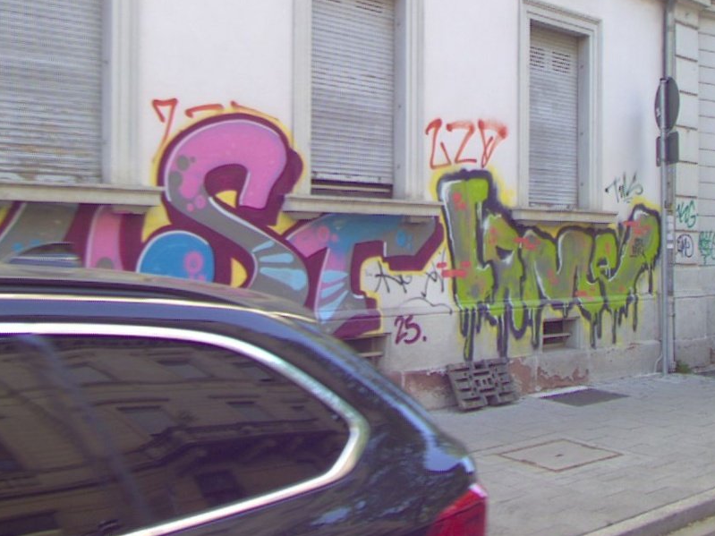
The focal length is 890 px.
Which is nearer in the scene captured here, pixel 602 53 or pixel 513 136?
pixel 513 136

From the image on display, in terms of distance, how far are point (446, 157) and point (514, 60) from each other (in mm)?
1337

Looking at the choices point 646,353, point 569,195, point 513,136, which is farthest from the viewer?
point 646,353

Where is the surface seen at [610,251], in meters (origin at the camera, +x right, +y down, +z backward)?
(2.75, -0.18, -9.76)

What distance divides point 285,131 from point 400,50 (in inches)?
60.6

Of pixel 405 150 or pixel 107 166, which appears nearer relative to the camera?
pixel 107 166

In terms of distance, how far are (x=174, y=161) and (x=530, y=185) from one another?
417 cm

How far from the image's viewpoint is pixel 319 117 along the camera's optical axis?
7183mm

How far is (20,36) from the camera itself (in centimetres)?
554

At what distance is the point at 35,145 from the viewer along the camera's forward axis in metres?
5.66

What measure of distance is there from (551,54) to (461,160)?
1955 millimetres

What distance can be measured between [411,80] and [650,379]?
4177mm

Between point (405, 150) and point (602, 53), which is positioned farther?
point (602, 53)

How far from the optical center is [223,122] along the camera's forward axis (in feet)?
21.1

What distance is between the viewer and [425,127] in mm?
7755

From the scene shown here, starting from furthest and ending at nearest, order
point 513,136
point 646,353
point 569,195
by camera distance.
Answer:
point 646,353 > point 569,195 > point 513,136

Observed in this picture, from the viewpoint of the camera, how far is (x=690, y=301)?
1061 centimetres

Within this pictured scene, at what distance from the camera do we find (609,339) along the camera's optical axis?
31.8ft

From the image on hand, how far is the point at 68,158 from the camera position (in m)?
5.79

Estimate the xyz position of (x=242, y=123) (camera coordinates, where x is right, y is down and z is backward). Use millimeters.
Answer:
(-857, -1036, -6541)

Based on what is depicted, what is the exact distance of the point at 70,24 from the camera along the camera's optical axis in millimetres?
5756

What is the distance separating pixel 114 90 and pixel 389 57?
2.74 m

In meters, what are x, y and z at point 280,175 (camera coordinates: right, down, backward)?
(-0.59, -0.68, -6.77)
